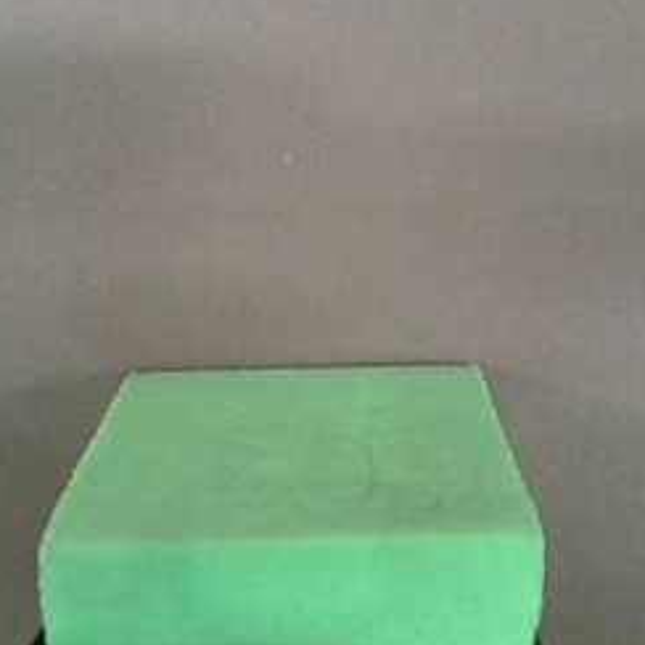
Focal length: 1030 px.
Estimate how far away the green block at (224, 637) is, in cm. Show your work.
Real span ≈ 5.8 cm
Edge pixels: (46, 637), (535, 637)
Span in pixels = 535 − 46 = 489 px
Depth = focal length × real span ÷ span in pixels = 1030 × 5.8 ÷ 489 = 12.2 cm
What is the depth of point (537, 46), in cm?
15.5
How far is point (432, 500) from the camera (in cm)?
12.7
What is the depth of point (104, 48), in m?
0.154
